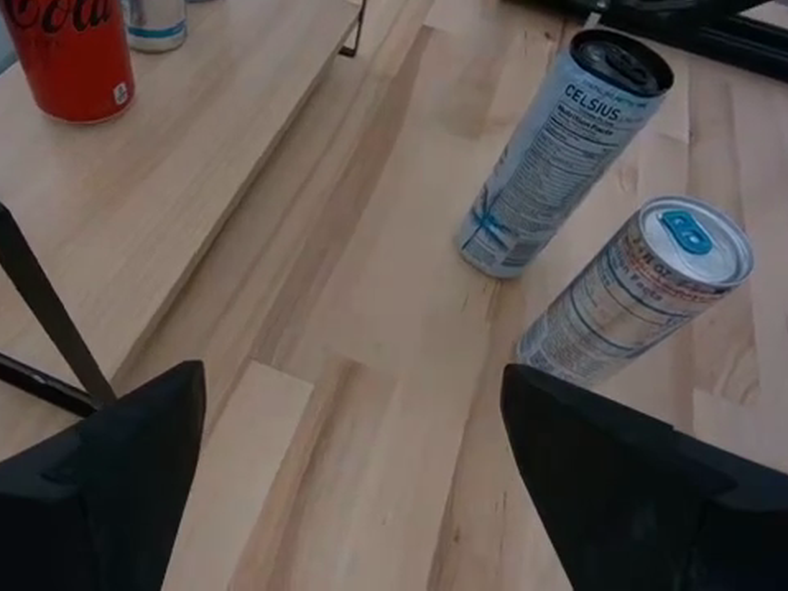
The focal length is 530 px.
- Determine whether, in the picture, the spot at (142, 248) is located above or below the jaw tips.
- Above.
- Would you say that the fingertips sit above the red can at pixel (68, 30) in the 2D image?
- No.
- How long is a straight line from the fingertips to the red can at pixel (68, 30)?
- 11.6 in.
